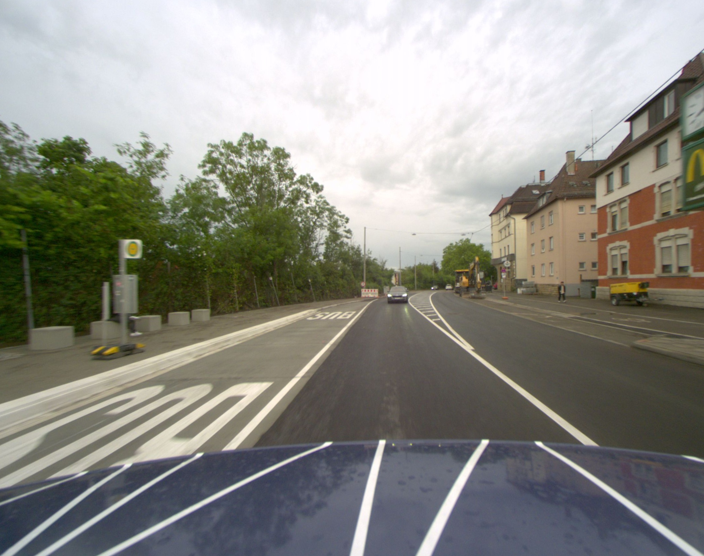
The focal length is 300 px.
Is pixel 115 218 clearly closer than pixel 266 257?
Yes

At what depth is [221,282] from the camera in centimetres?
1782

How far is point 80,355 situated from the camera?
26.1 ft

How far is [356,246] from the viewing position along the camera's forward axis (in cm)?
4831

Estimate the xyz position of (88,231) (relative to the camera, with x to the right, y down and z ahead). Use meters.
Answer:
(-8.55, -1.50, 11.03)

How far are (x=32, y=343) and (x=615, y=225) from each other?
100 feet

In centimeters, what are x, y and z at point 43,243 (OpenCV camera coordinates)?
(-868, -94, 968)

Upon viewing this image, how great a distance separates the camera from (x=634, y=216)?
18.0m

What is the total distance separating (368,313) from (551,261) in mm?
25027

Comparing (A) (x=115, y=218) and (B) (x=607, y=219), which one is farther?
(B) (x=607, y=219)

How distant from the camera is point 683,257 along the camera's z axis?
1442 centimetres

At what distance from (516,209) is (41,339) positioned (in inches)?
2049

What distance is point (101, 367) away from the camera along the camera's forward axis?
21.5ft

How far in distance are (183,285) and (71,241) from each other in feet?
13.8

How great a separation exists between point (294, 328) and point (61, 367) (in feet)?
22.6

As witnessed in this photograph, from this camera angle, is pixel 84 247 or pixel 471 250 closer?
pixel 84 247

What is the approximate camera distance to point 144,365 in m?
6.81

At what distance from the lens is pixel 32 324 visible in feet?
30.5

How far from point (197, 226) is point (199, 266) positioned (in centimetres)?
193

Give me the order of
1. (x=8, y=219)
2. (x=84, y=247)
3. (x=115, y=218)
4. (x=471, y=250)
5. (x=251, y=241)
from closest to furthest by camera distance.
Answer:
(x=8, y=219) → (x=84, y=247) → (x=115, y=218) → (x=251, y=241) → (x=471, y=250)

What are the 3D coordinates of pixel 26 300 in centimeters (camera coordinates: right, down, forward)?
(-866, 64, 916)

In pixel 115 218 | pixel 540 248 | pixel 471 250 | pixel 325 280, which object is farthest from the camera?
pixel 471 250

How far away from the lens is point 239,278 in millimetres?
19888
